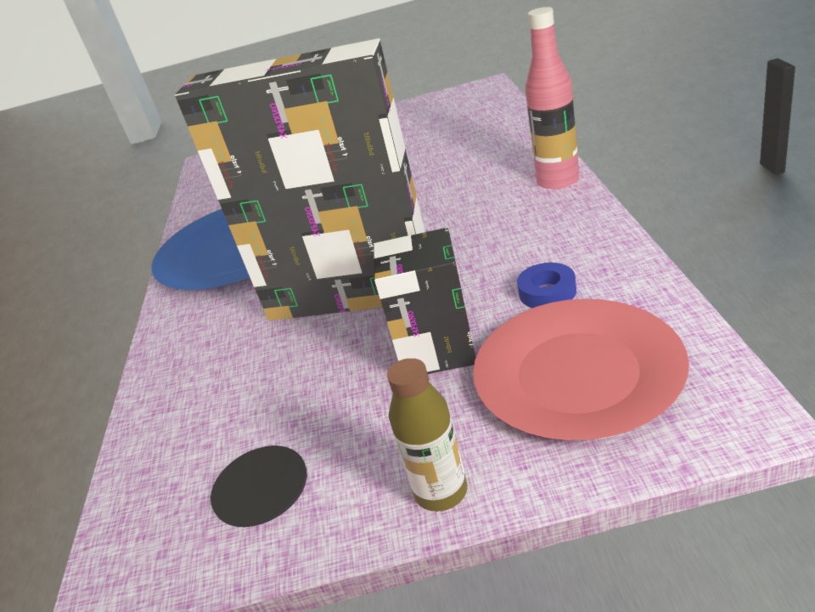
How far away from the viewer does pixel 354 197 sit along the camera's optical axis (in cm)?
76.6

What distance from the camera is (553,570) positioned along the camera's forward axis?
1.233 m

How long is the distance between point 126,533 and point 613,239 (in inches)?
24.31

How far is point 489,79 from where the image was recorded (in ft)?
4.594

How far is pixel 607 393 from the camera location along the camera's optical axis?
0.656 meters

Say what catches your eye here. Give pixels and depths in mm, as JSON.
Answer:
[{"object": "coaster", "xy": [258, 486], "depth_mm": 657}]

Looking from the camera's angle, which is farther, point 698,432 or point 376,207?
point 376,207

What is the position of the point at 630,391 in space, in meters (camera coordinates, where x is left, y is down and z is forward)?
(-0.203, 0.078, 0.653)

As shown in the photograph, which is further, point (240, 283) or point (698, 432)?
point (240, 283)

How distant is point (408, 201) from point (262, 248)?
18.0 cm

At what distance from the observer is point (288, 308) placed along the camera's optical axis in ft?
2.844

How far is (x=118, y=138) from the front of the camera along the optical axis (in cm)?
373.8

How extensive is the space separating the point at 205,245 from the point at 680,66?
8.061 ft

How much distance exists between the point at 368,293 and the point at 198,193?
0.556 m

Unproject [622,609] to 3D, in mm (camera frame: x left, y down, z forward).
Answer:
(-346, 488, 1151)

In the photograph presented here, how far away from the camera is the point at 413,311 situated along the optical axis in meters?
0.690

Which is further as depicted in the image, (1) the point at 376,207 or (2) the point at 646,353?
(1) the point at 376,207

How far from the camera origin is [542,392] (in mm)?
676
